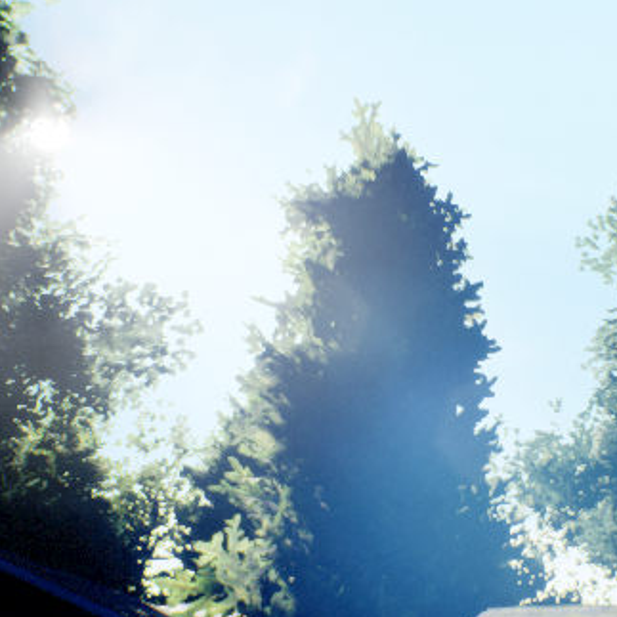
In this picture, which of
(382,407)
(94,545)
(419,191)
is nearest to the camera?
(382,407)

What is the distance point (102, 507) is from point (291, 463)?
37225mm

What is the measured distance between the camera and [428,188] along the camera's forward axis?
40.6 ft

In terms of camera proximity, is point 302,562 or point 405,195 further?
point 405,195

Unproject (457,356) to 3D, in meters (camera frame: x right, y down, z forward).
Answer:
(2.44, 0.80, 9.55)

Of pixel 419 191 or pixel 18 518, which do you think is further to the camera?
pixel 18 518

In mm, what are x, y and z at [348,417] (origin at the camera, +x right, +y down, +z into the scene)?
(593, 1510, 8209)

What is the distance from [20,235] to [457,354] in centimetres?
1982

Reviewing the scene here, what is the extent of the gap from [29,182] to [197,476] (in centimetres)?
2149

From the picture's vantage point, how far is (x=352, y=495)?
27.3ft

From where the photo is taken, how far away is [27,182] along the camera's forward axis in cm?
3807

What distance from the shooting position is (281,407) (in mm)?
8775

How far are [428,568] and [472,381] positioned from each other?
3169 millimetres

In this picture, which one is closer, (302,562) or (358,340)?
(302,562)

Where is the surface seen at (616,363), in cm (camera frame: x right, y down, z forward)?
(1503, 272, 2772)

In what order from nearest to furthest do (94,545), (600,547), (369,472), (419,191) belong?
(369,472) → (419,191) → (600,547) → (94,545)

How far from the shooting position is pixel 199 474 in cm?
4523

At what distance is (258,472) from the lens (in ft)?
147

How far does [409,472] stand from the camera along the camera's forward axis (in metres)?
7.96

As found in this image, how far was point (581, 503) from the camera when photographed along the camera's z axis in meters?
29.0

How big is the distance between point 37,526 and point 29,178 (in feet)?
63.1

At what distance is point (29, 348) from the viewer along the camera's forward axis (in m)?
35.2

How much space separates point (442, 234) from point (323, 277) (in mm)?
2407
